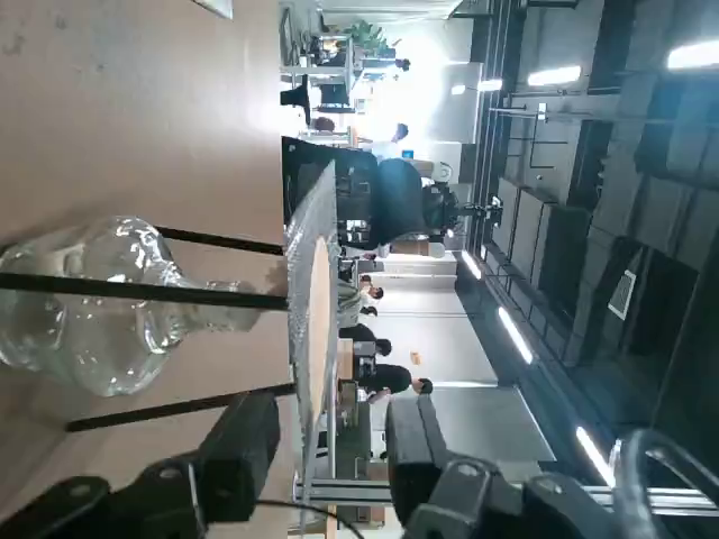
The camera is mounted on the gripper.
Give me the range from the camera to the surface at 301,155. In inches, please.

About 70.3 inches.

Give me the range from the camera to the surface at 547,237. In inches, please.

About 202.6 inches.

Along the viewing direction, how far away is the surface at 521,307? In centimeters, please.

About 586.7 centimeters.

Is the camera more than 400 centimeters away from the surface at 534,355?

Yes.

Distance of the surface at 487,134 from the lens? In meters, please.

About 6.174 meters.

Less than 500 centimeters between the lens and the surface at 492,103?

No.

